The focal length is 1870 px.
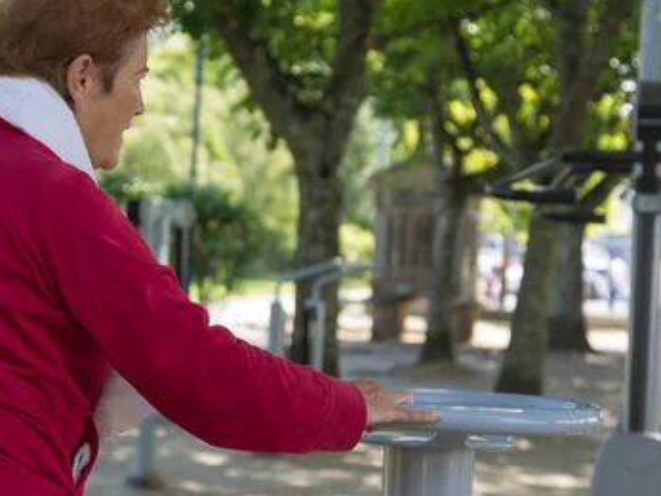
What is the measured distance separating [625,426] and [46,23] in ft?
14.3

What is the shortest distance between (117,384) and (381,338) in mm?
25228

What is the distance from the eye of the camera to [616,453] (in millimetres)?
6222

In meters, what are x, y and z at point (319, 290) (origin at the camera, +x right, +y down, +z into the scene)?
(-0.09, 0.35, 15.48)

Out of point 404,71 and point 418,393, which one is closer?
point 418,393

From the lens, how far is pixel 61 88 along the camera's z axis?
2.32m

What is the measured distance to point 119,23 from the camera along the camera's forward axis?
7.58 ft

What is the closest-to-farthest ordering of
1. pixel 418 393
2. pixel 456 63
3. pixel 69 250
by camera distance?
pixel 69 250 → pixel 418 393 → pixel 456 63

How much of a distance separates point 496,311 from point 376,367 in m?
14.3

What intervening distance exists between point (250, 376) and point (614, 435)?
4.18m

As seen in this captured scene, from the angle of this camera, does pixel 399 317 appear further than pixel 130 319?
Yes

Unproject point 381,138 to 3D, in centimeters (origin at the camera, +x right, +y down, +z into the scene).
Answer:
(136, -290, 4960)

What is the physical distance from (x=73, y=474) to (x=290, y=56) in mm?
15138

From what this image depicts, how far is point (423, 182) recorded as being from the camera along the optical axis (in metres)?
30.1

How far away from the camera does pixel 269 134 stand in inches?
694

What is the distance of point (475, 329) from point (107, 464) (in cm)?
1934

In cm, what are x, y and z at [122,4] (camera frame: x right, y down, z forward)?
(-26, -30, 231)

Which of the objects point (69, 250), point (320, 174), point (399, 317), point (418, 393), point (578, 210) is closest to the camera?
point (69, 250)

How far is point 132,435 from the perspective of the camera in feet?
45.6

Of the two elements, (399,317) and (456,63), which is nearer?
(456,63)

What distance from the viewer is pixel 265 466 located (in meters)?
12.6

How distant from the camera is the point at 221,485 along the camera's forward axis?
11462 mm

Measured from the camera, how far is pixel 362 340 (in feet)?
91.8
